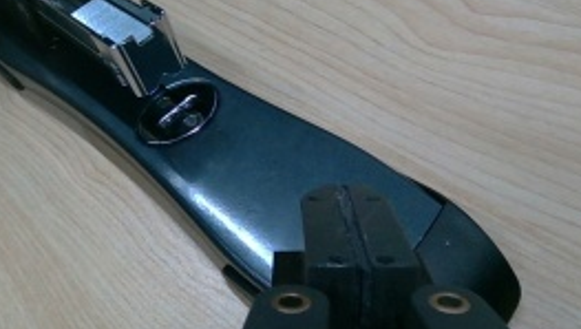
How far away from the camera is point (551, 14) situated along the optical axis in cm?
17.7

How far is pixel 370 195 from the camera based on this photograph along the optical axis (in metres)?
0.097

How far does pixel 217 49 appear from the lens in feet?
0.642

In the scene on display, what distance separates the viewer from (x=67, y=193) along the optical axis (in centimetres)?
16.2

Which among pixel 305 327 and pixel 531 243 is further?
pixel 531 243

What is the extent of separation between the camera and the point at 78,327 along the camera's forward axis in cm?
13.0

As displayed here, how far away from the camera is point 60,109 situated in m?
0.182

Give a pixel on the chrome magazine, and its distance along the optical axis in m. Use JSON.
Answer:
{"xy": [76, 20], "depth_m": 0.143}

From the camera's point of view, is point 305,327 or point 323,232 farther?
point 323,232

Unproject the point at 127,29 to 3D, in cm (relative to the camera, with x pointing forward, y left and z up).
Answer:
(13.5, 4.5, 3.7)

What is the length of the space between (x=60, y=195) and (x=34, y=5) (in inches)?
2.48

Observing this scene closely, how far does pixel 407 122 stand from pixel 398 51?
3.5 centimetres

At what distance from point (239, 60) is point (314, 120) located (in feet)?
0.150

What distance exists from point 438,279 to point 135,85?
97mm

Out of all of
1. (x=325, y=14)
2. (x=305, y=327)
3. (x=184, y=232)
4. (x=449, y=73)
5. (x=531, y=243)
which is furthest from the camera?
(x=325, y=14)

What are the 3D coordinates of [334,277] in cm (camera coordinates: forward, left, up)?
(7.5, -0.7, -1.8)

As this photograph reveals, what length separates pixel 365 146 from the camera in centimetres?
15.3

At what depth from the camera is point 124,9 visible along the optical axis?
5.58 inches
